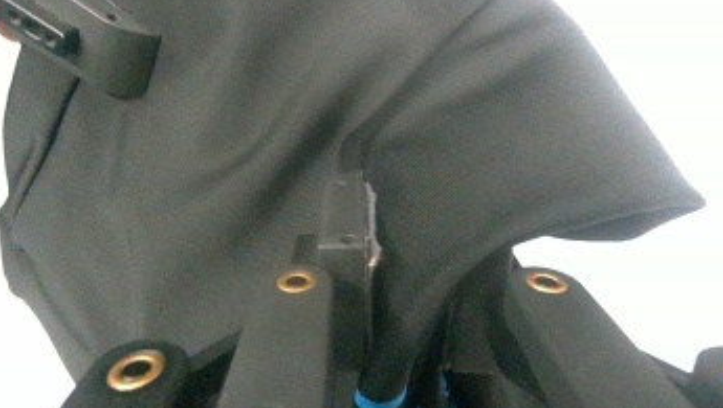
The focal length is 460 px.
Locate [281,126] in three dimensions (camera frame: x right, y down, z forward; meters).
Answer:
(-0.021, -0.021, 0.122)

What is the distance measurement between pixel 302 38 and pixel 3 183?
0.753 ft

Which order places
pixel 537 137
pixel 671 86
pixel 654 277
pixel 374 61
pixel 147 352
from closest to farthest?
pixel 147 352
pixel 537 137
pixel 374 61
pixel 654 277
pixel 671 86

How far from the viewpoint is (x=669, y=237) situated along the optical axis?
17.7 cm

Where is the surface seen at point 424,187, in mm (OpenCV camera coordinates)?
(13, -4, 97)

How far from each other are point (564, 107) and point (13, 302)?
9.69 inches

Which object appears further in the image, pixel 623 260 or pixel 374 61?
pixel 623 260

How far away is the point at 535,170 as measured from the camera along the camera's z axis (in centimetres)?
9.0

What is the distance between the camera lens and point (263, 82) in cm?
12.8

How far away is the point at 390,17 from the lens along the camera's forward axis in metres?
0.114

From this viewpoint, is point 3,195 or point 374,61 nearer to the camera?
point 374,61

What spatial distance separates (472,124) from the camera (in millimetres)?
99

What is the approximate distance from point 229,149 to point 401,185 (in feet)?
0.180

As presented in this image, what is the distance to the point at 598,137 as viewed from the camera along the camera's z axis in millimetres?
90

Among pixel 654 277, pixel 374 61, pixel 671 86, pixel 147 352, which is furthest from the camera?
pixel 671 86

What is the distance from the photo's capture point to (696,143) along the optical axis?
19.5 cm

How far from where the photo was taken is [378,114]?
0.364 feet

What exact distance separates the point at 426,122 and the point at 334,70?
3.1 cm

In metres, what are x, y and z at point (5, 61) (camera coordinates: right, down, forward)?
(-0.256, -0.103, 0.315)

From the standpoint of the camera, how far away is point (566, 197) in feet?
0.283

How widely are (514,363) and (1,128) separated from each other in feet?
1.100

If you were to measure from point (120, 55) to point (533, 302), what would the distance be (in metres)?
0.110

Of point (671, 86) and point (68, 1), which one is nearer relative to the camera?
point (68, 1)
